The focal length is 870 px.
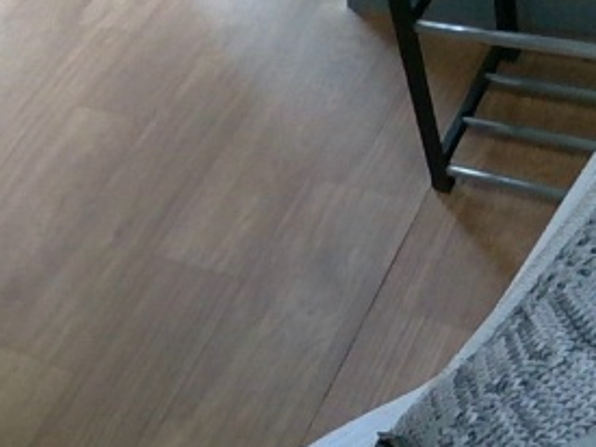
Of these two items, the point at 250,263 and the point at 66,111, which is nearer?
the point at 250,263

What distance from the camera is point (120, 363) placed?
2.484 feet

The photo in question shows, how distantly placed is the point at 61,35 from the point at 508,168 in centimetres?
63.3

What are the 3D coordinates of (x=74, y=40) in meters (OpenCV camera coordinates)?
(-0.277, -0.227, 1.107)

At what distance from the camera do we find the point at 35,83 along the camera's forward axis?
3.515ft

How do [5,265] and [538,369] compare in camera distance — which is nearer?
[538,369]

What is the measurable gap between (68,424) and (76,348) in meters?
0.077

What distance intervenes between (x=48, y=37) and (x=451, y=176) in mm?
616

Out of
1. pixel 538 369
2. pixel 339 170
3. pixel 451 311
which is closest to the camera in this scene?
pixel 538 369

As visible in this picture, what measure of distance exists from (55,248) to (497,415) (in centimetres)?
83.6

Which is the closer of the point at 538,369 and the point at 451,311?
the point at 538,369

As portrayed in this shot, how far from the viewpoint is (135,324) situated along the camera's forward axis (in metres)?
0.781

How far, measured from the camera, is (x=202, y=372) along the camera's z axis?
2.381 ft

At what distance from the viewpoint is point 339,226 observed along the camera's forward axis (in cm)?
79.4

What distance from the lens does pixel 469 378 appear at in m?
0.091

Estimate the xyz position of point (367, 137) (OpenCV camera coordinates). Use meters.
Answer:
(0.069, -0.083, 0.858)

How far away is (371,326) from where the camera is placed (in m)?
0.699

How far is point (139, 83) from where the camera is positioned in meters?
1.015

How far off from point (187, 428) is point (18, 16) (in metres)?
0.713

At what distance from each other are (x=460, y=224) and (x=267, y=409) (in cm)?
22.5

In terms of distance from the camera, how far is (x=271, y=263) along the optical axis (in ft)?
2.578

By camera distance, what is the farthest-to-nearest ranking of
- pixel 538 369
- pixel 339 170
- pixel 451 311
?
pixel 339 170 > pixel 451 311 > pixel 538 369

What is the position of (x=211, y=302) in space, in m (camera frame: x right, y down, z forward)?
(-0.077, 0.071, 0.772)
